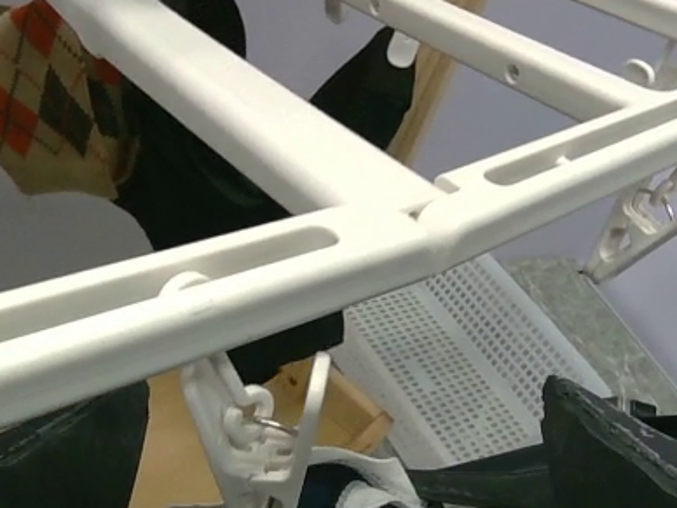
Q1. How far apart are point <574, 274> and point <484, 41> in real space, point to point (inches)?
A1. approx 37.3 inches

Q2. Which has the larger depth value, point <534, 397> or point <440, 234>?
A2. Point <534, 397> is more distant.

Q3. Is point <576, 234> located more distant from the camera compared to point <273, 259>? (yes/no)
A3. Yes.

